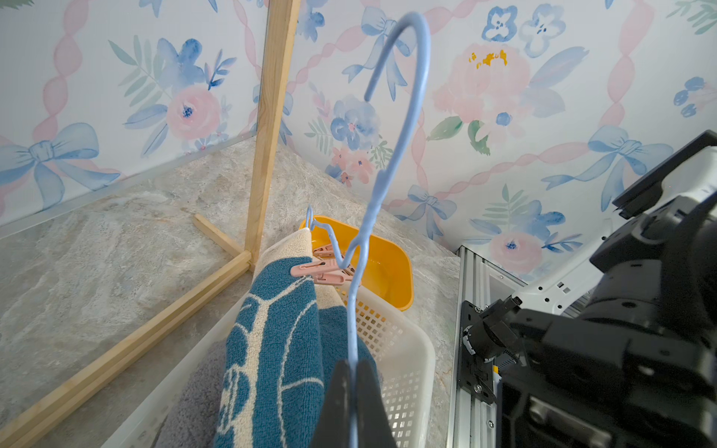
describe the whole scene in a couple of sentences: A light blue hanger is in front of the camera, with a teal and cream patterned towel hanging near it over a white basket. Pink clothespins and a yellow container are behind, next to a wooden frame on a grey marbled surface. The walls have floral and bow wallpaper, and black and white robot hardware is on the right.
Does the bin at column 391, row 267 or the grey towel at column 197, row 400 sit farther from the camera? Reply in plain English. The bin.
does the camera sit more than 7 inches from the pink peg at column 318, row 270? Yep
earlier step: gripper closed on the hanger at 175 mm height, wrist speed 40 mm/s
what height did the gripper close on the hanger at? 175 mm
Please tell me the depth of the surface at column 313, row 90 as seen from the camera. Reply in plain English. Looks like 28.6 inches.
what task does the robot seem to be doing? Handling a towel on a hanger
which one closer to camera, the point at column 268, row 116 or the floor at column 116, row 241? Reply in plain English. The point at column 268, row 116 is nearer the lens.
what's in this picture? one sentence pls A wrist-camera view of a light blue hanger held up close, with a white basket of towels, pink clothespins and a yellow container behind it.
